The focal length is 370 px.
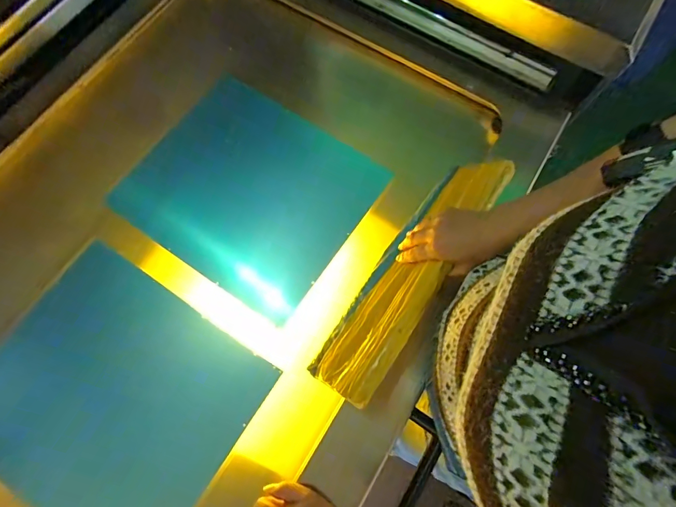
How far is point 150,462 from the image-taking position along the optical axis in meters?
0.642

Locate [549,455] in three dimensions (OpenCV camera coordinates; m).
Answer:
(0.105, 0.100, 0.185)

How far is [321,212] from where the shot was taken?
2.215 ft

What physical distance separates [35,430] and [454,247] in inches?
27.51

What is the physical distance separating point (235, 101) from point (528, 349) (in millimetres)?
559

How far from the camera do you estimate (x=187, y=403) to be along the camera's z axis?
0.747 m

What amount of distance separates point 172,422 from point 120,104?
2.108 ft

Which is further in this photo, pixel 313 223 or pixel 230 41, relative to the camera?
pixel 230 41

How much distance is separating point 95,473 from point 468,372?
0.635 metres

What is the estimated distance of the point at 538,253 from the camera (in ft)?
0.822

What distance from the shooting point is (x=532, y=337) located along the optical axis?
8.97 inches

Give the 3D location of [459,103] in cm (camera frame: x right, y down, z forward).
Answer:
(23.7, -29.3, 73.1)

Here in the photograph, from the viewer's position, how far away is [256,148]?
63.2 centimetres

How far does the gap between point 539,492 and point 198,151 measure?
614 mm

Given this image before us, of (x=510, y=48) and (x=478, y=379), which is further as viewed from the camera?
(x=510, y=48)

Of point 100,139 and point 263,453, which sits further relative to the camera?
point 100,139

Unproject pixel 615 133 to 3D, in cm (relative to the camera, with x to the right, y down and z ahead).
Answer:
(49.4, -21.4, 66.8)

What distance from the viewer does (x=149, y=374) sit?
74.3cm

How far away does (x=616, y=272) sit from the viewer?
0.208m

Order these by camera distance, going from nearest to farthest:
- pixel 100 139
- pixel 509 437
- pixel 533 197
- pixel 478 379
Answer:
pixel 509 437
pixel 478 379
pixel 533 197
pixel 100 139

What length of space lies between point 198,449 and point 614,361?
718mm

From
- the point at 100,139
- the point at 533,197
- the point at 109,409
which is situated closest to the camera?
the point at 533,197

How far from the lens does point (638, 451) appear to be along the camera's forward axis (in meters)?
0.166
